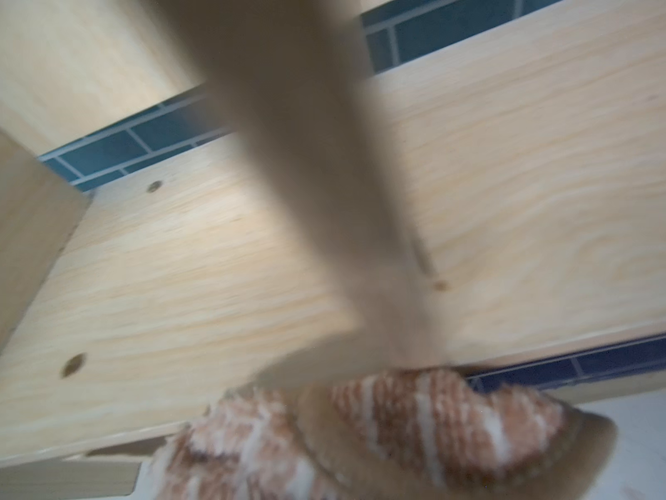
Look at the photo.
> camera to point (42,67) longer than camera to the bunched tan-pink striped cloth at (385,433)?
yes
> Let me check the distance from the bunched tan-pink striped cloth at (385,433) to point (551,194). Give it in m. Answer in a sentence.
I get 0.086 m.
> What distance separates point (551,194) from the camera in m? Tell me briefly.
0.086 m from the camera.
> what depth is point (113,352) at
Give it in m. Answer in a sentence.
It's about 0.126 m away.
